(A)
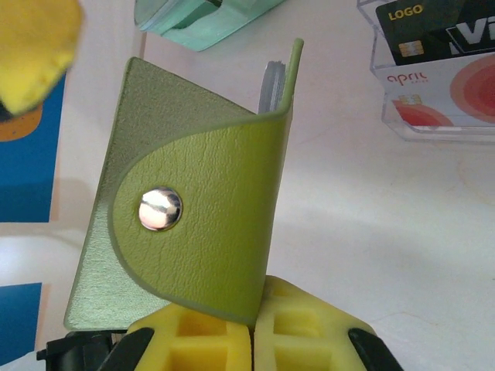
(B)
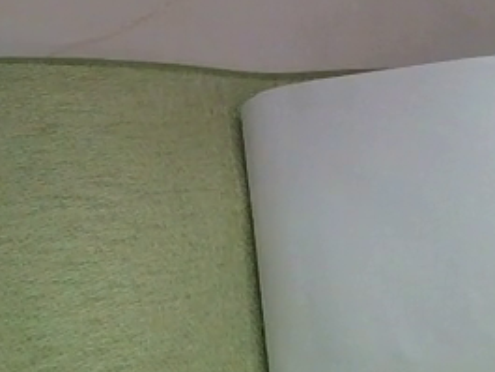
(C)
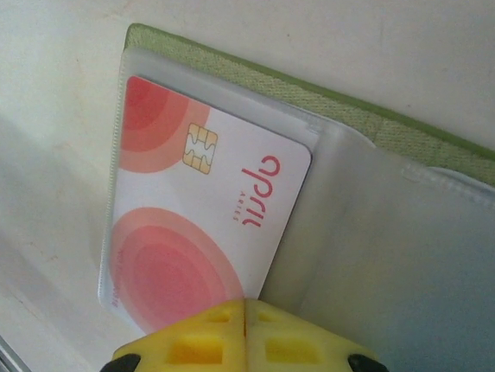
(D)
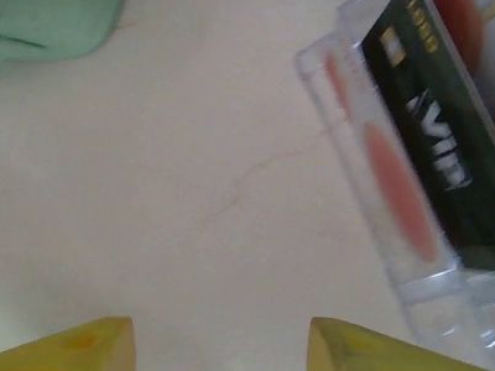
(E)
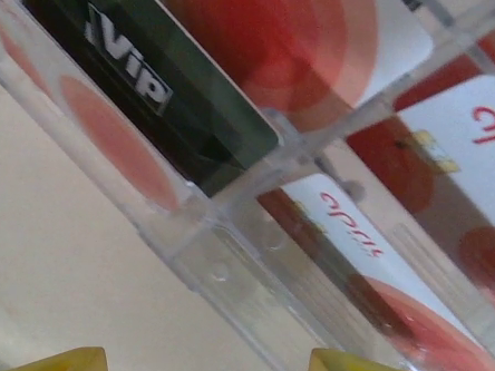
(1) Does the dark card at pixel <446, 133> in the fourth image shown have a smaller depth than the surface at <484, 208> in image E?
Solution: no
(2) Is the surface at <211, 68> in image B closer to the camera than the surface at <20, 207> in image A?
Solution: yes
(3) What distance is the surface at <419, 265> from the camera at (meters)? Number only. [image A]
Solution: 0.187
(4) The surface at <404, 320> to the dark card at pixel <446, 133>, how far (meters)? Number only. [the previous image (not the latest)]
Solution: 0.095
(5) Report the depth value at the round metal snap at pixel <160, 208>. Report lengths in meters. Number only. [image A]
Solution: 0.065
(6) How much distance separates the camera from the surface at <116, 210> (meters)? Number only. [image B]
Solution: 0.120
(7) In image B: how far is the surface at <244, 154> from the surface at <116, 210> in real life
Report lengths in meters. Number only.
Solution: 0.026
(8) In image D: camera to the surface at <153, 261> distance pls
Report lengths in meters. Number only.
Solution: 0.255
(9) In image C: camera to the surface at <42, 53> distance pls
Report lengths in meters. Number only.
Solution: 0.120
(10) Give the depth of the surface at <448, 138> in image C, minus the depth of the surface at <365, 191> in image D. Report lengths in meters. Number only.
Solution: -0.141
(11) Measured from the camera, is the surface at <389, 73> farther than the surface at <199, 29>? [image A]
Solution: no
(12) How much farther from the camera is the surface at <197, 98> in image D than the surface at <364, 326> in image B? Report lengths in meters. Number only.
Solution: 0.114
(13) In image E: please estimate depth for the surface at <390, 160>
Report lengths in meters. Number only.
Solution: 0.110
